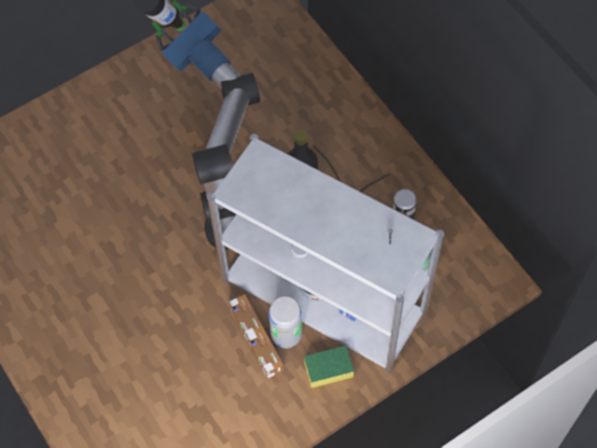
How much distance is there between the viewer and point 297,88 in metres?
3.025

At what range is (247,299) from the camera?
8.924ft

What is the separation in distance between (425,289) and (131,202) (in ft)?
2.526

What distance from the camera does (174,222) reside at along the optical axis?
9.370 ft

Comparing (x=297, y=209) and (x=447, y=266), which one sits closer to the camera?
(x=297, y=209)

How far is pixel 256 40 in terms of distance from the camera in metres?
3.093

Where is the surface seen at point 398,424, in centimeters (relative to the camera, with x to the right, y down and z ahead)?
(30.5, 60.9, 358.2)

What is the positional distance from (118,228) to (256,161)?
1.804ft

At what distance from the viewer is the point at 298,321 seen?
8.534 ft

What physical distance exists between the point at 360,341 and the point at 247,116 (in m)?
0.674

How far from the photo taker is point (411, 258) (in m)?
2.346

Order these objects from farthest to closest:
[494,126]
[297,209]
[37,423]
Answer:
1. [494,126]
2. [37,423]
3. [297,209]

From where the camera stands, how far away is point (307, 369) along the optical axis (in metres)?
2.643

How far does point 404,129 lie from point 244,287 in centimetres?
58.8

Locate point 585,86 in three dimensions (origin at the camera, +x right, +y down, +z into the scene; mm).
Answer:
(573, -275, 2350)

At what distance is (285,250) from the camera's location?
2.579m

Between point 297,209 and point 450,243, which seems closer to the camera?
point 297,209
